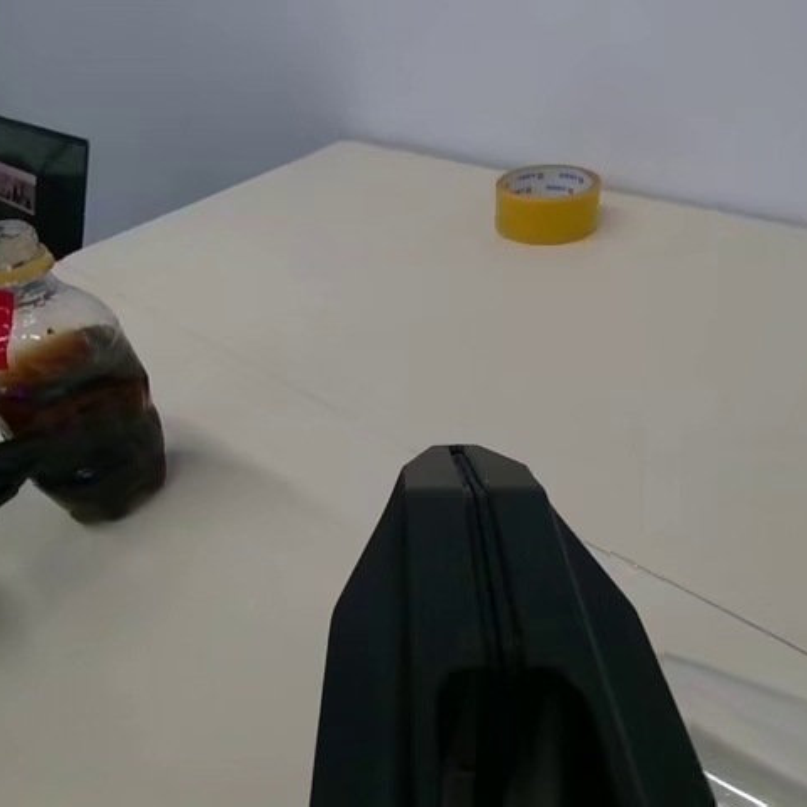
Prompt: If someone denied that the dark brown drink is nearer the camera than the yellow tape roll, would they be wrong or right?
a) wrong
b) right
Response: a

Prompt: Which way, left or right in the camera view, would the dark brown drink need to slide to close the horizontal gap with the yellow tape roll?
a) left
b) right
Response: b

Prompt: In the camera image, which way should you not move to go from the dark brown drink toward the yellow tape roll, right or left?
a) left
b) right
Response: a

